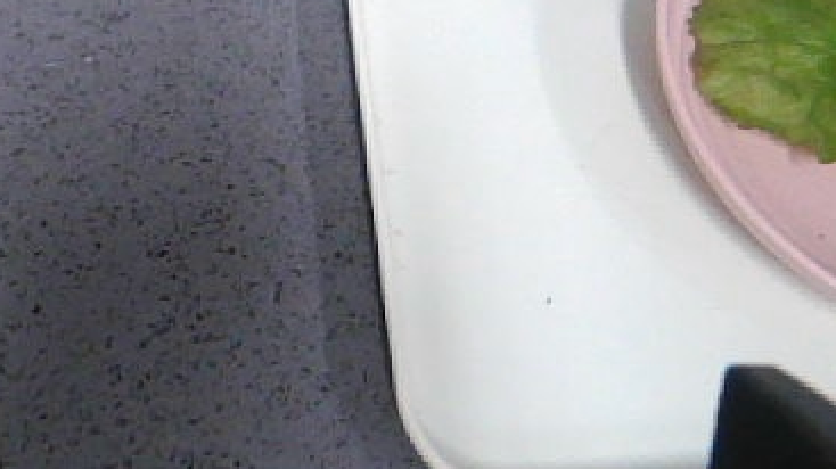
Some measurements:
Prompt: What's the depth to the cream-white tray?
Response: 13.1 inches

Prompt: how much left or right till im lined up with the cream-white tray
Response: 2.8 inches right

